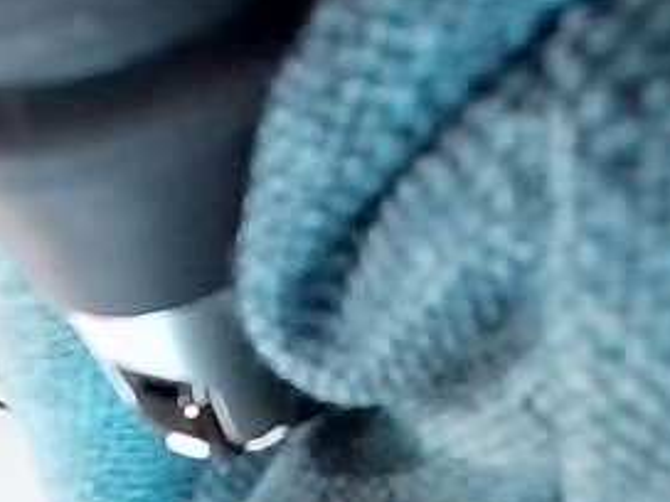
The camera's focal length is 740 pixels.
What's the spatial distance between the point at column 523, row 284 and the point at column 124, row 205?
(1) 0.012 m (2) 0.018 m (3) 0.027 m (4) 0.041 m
4
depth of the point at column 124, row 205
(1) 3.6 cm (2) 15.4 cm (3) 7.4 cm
3
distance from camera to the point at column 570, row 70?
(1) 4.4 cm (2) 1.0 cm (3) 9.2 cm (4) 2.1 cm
1
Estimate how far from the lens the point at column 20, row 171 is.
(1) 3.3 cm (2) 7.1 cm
2
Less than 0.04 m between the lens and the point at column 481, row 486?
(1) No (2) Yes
1
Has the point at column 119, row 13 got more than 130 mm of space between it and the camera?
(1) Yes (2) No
2
